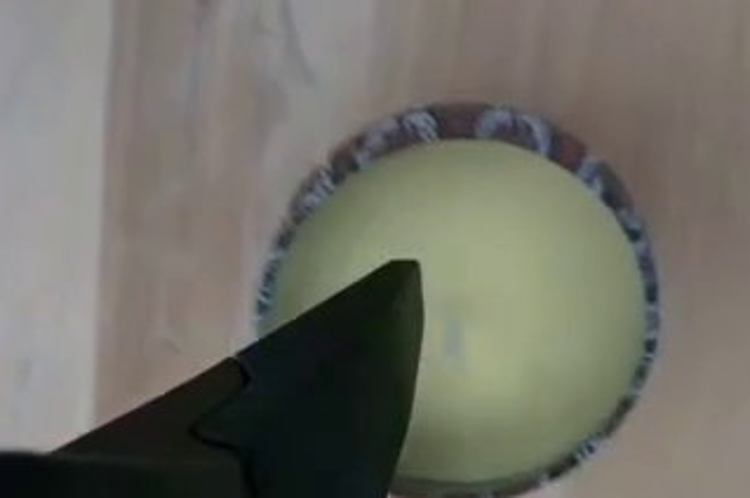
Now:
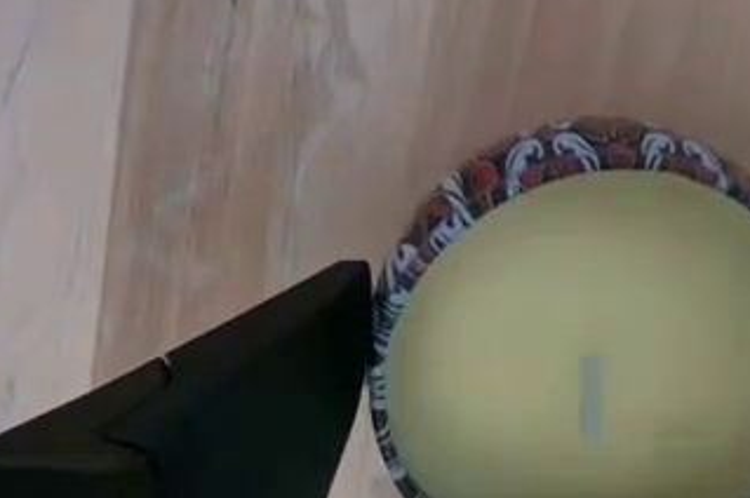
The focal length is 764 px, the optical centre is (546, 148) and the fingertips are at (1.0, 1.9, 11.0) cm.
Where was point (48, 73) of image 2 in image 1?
[40, 96]
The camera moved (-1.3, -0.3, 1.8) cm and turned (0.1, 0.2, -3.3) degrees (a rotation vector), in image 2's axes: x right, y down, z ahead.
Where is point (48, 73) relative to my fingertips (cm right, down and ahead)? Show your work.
Same point in image 1: (40, 96)
Lens distortion: small
With the camera's turn undone = (40, 96) rotated by (-0.1, -0.2, 3.3) degrees = (40, 68)
Shift in x = 40 − 48 = -8 px, too small to triangulate
Estimated depth ≈ 12.0 cm
Right of the camera = (x − centre x) × depth ÷ focal length = (48 − 546) × 12.0 ÷ 764 = -7.8 cm
Down from the camera = (y − centre y) × depth ÷ focal length = (73 − 148) × 12.0 ÷ 764 = -1.2 cm
From the fingertips = (right, down, depth) − fingertips = (-7.8, -1.2, 12.0) − (1.0, 1.9, 11.0) = (-8.8, -3.1, 1.0) cm
Would closing now pinch that exact spot? no
